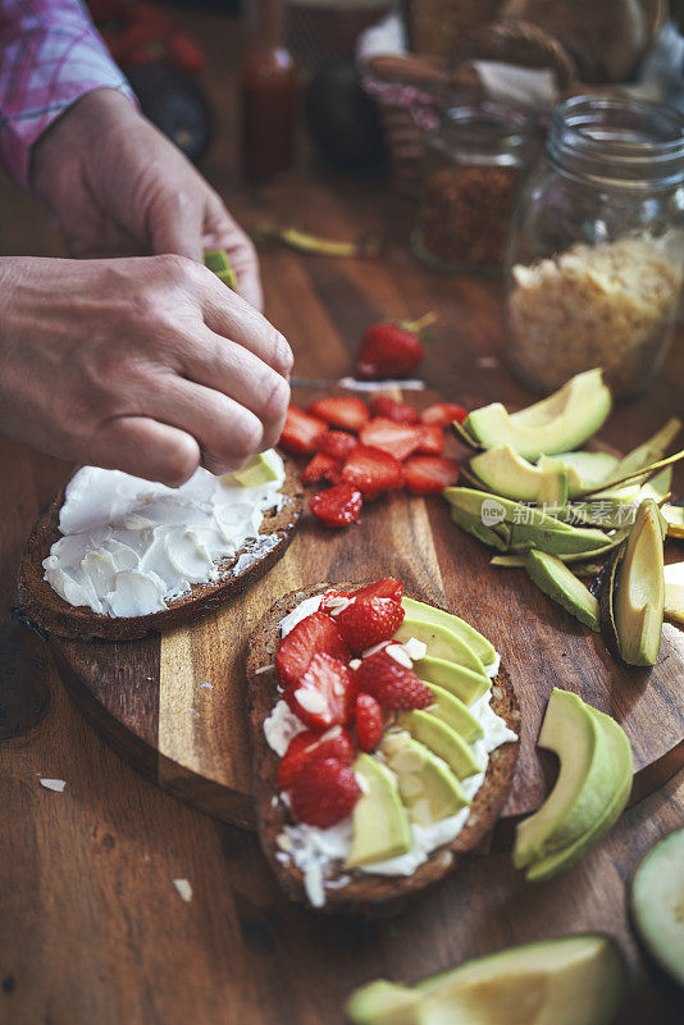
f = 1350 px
[INFO] the dark bread slice at <279, 814> est. width: 3.9 inches.
[INFO] straight-line distance the dark bread slice at <279, 814> to the toast with strawberries and avocado at <374, 742>: 1.6 inches.
[INFO] the toast with strawberries and avocado width (real): 3.6 inches.
[INFO] the avocado slice at <571, 782> depth estimate: 18.7 inches.
[INFO] the glass jar at <470, 186> length estimate: 4.1 inches.
[INFO] far object the toast with strawberries and avocado vs the glass jar at <470, 186>: The glass jar.
